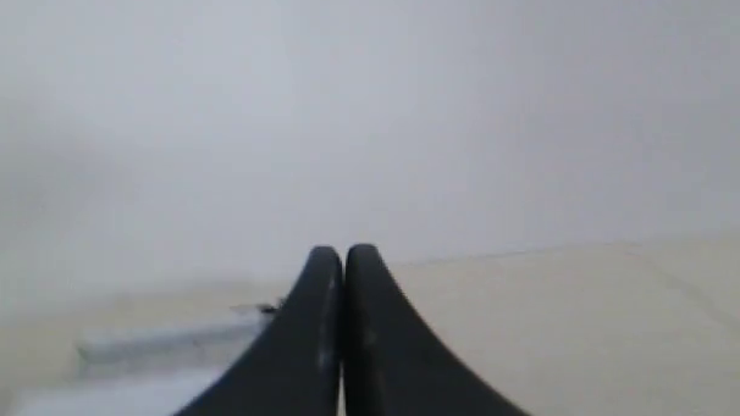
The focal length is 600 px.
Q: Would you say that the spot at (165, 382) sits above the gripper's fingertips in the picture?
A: no
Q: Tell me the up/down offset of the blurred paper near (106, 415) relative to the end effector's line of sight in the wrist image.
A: 0.299 meters down
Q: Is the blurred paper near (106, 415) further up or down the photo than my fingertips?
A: down
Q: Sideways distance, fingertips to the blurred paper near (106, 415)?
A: 0.181 meters to the left
